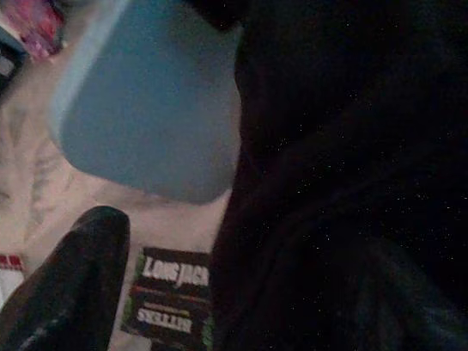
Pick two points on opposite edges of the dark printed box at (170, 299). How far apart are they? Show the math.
Actual span ≈ 19.2 cm
Edge pixels: (165, 344), (176, 251)
Span in pixels = √((176 − 165)² + (344 − 251)²) = 94 px
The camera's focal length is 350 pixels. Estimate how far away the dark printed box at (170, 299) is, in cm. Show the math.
Depth = focal length × actual span ÷ span in pixels = 350 × 19.2 ÷ 94 = 71.5 cm
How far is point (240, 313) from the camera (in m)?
0.111
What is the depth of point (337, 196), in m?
0.082
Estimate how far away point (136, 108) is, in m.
0.243
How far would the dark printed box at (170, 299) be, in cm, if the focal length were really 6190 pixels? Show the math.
Depth = focal length × actual span ÷ span in pixels = 6190 × 19.2 ÷ 94 = 1264.3 cm
